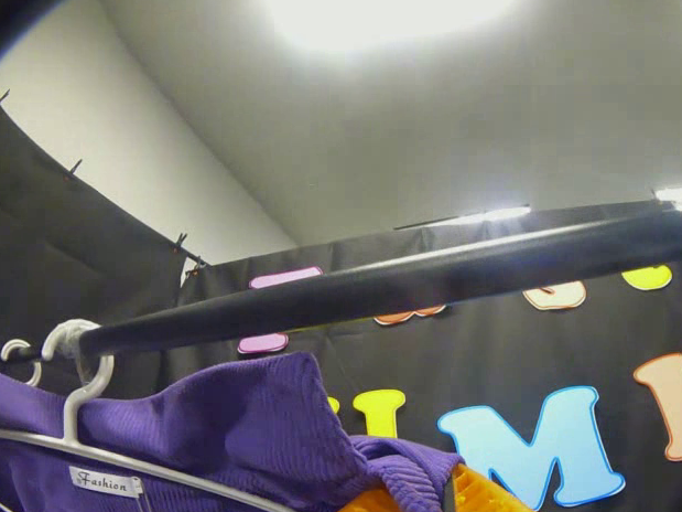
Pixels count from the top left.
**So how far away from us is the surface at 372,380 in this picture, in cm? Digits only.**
75.1

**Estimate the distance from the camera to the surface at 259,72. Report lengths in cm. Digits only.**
180.7

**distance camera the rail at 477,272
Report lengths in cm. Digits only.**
8.8

